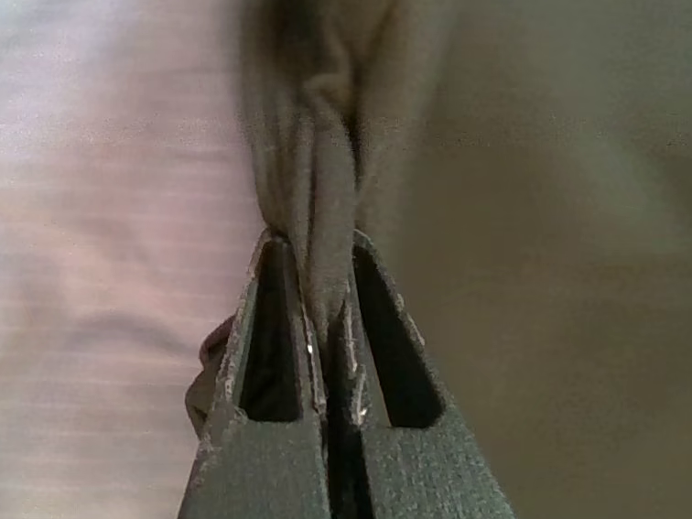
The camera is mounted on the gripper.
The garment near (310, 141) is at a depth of 5.2 inches.
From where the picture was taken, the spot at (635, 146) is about 6.6 inches away.
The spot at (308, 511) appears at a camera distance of 2.9 inches.
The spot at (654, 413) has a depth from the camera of 6.6 inches.
